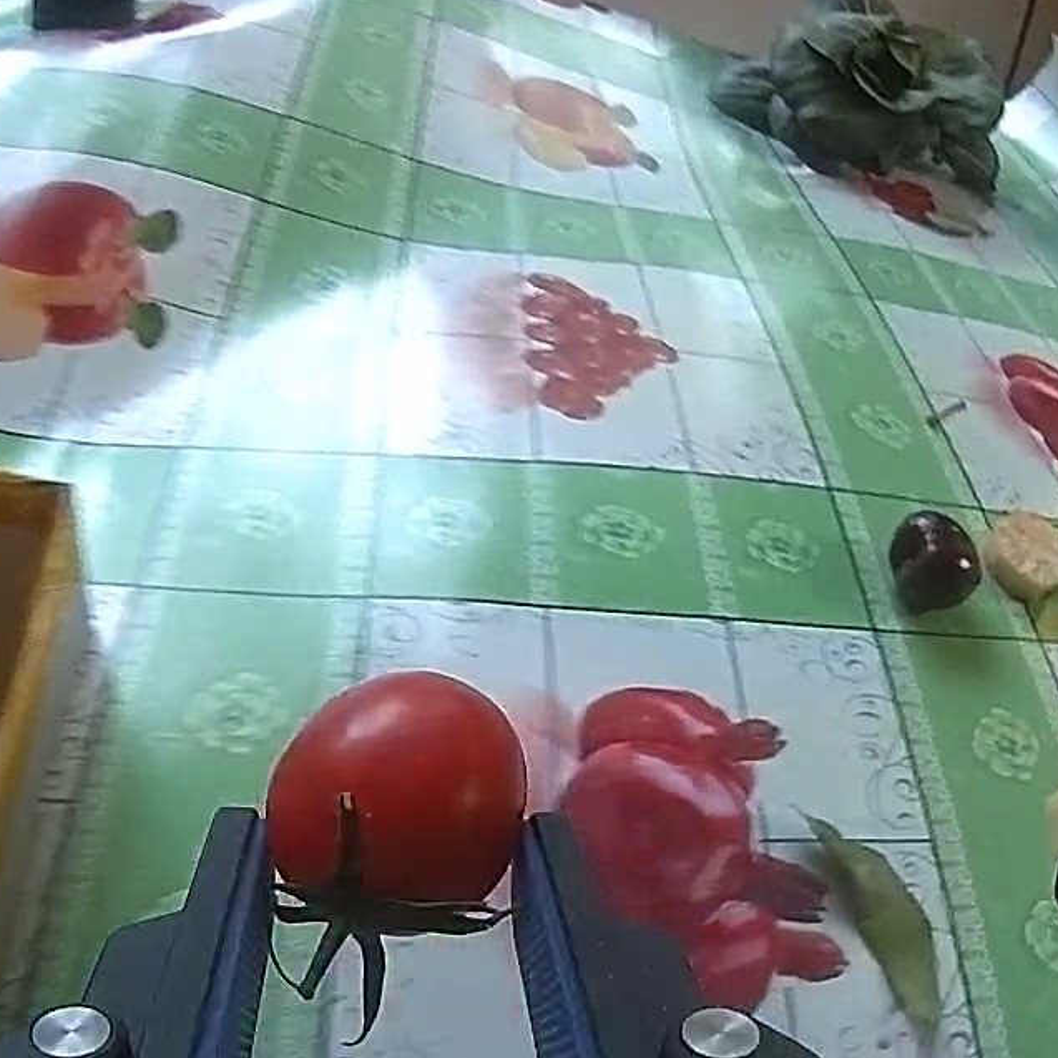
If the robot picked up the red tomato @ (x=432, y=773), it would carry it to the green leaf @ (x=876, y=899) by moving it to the right in the frame.
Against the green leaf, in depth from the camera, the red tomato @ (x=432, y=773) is closer.
